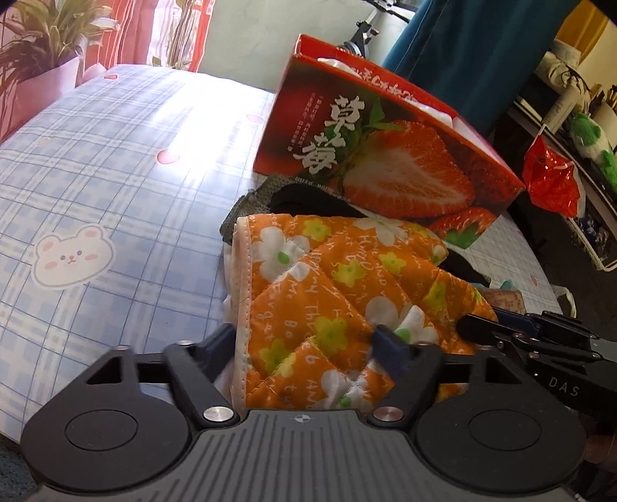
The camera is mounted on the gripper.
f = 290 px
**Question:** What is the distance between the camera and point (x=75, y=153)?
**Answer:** I'd say 20.3 centimetres.

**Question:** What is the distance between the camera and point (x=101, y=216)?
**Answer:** I'd say 18.0 centimetres.

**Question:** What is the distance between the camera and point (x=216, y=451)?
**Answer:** I'd say 4.7 centimetres.

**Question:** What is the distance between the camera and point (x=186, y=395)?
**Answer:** I'd say 6.6 centimetres.

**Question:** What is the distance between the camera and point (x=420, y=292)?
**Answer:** I'd say 17.6 centimetres.

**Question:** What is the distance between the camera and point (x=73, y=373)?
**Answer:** I'd say 11.4 centimetres.

